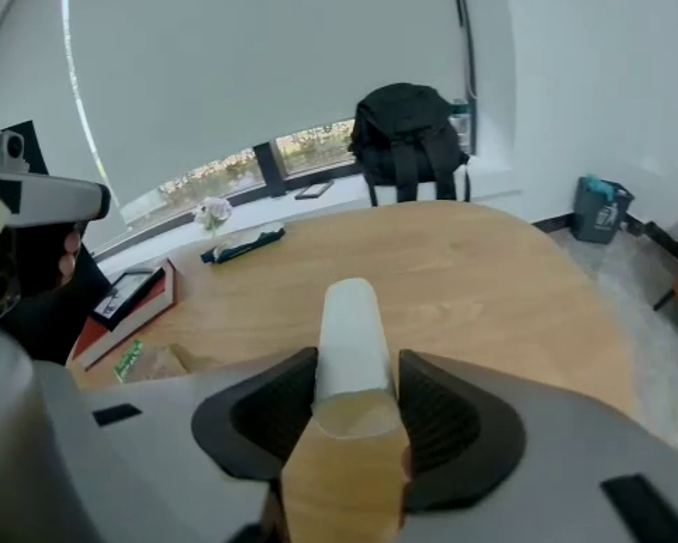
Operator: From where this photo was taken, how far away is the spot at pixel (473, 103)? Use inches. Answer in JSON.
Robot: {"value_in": 24.4}
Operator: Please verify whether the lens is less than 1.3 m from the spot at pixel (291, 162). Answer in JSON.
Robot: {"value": true}
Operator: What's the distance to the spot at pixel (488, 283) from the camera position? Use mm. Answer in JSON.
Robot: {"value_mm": 205}
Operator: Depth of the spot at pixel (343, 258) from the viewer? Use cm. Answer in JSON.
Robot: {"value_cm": 31.4}
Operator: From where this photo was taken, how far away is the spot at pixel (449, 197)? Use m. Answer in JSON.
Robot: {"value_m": 0.632}
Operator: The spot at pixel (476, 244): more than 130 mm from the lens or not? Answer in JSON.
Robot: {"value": true}
